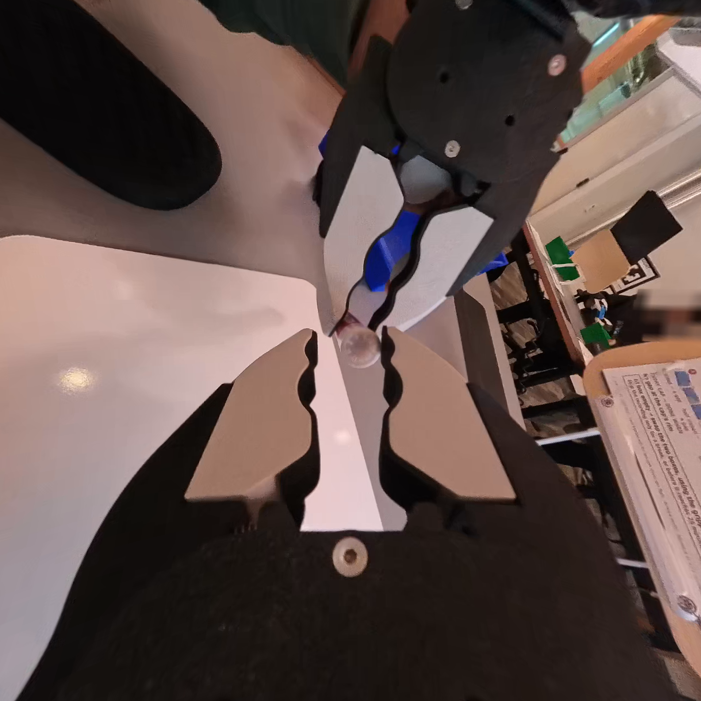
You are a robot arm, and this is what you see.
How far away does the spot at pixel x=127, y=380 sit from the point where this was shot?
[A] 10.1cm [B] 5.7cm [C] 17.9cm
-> C
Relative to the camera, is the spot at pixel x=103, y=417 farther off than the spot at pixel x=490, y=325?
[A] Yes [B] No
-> B
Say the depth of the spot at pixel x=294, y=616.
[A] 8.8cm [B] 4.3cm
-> B
